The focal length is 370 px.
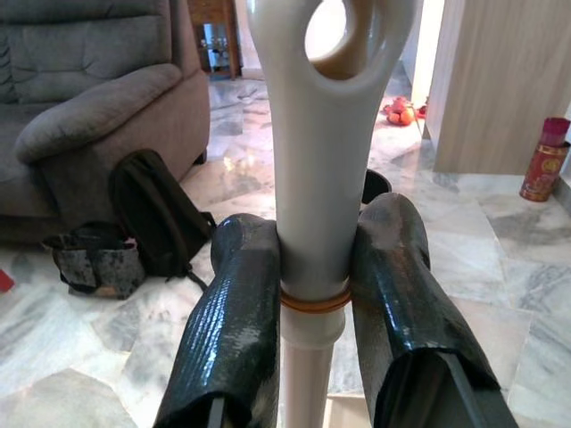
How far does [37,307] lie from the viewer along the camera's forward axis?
1109mm

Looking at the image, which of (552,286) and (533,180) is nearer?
(552,286)

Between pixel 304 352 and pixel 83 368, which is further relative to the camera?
pixel 83 368

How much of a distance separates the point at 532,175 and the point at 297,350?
5.100 feet

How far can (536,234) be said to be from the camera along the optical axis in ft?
4.028

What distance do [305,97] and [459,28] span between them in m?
1.512

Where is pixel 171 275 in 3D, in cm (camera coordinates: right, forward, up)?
(-37.8, 117.6, -20.4)

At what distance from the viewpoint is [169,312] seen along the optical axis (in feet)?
3.491

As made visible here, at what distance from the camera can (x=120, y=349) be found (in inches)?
38.27

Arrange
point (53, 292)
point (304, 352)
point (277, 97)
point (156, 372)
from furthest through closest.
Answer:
point (53, 292) > point (156, 372) > point (304, 352) > point (277, 97)

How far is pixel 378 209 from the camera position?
10.0 cm

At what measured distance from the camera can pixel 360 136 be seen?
0.072 meters

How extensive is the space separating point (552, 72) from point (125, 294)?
1.657 metres

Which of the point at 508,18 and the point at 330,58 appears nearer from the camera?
the point at 330,58

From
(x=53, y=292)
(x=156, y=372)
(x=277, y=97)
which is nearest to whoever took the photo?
(x=277, y=97)

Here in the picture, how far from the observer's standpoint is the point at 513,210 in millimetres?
1352

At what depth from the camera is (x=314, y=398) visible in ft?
0.440

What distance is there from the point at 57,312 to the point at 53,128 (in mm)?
549

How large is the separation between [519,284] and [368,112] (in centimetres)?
120.9

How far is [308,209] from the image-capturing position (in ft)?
0.263

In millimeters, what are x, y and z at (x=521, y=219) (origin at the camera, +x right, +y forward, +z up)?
(846, 1303, -24)

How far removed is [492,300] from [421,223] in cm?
109.7

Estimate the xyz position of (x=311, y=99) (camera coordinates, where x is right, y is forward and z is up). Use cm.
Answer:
(0.4, 6.4, 2.0)
